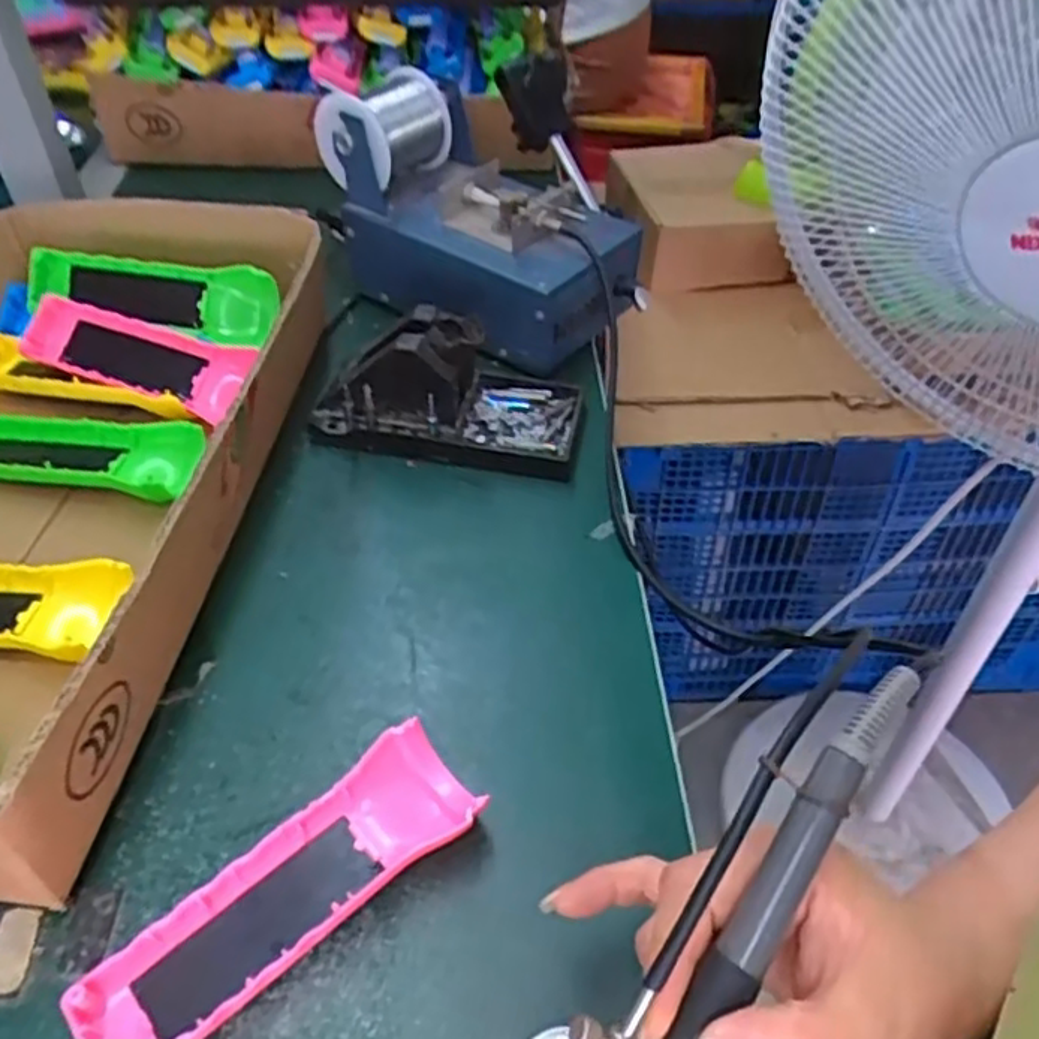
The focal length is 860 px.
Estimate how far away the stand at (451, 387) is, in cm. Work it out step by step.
Edges: (316, 404), (578, 445)
Actual span ≈ 15.8 cm
Span in pixels = √((578 - 316)² + (445 - 404)²) = 265 px
Distance = focal length · actual span / span in pixels = 860 · 15.8 / 265 = 51.3 cm
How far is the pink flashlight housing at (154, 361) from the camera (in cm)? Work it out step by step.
Edges: (31, 317), (240, 391)
Actual span ≈ 13.5 cm
Span in pixels = √((240 - 31)² + (391 - 317)²) = 222 px
Distance = focal length · actual span / span in pixels = 860 · 13.5 / 222 = 52.3 cm
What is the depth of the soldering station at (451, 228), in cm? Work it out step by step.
Edges: (314, 116), (599, 333)
Actual span ≈ 24.5 cm
Span in pixels = √((599 - 314)² + (333 - 116)²) = 358 px
Distance = focal length · actual span / span in pixels = 860 · 24.5 / 358 = 58.9 cm
